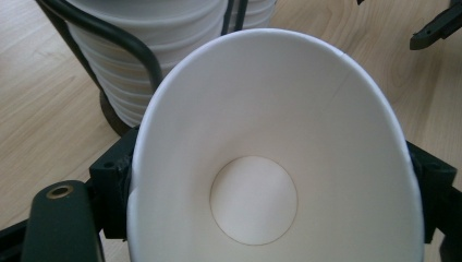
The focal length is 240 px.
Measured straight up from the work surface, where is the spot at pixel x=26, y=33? About 0.00m.
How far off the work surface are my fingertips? About 0.10m.
